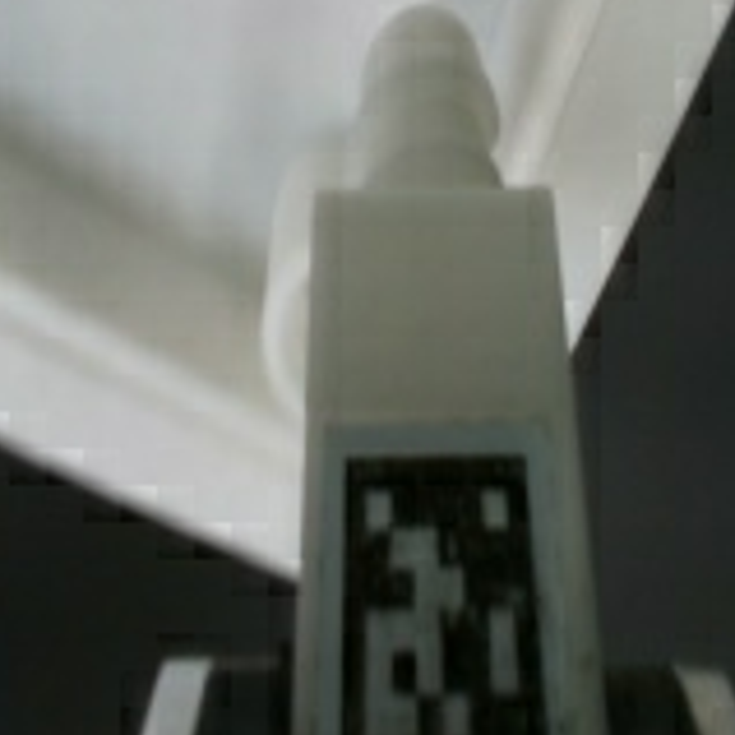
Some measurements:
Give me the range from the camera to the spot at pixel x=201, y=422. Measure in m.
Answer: 0.170 m
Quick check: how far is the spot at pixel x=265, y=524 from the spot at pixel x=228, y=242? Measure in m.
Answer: 0.040 m
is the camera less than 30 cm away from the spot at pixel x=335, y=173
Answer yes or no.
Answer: yes
